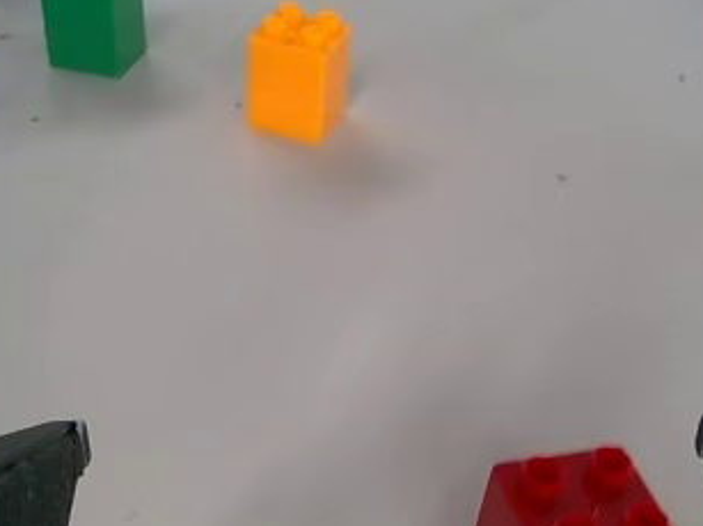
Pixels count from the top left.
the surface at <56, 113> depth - 13.9 inches
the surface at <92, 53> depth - 14.8 inches
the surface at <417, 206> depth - 12.7 inches
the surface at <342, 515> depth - 8.2 inches
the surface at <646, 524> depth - 6.7 inches
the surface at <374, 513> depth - 8.3 inches
